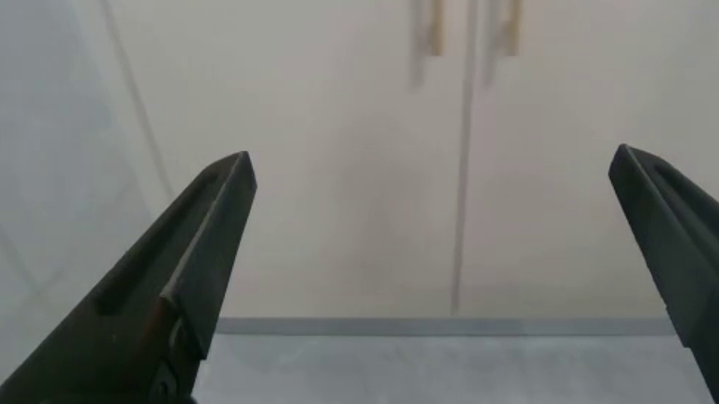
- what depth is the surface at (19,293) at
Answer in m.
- About 0.490 m
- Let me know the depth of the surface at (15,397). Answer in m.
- About 0.068 m
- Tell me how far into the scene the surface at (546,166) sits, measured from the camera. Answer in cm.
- About 60.5 cm
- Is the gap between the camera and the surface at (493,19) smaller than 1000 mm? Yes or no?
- Yes
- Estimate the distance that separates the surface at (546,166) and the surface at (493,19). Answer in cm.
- About 20.7 cm
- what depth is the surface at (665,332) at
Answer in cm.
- About 79.7 cm
